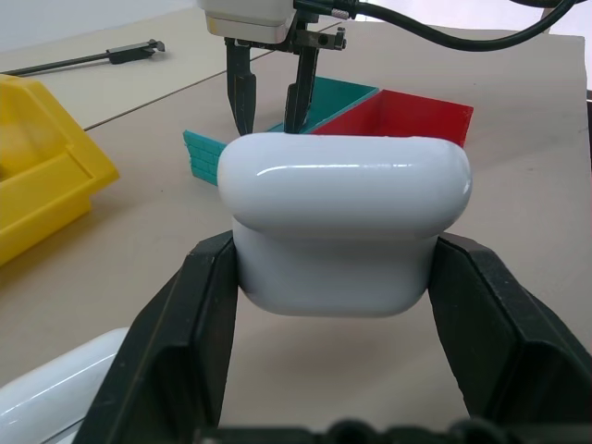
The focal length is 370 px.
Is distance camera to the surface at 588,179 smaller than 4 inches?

No

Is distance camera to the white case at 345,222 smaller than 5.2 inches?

Yes

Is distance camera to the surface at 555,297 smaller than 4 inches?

No

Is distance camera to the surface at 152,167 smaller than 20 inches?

Yes

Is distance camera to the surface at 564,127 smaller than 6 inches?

No

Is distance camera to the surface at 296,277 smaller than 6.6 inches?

Yes

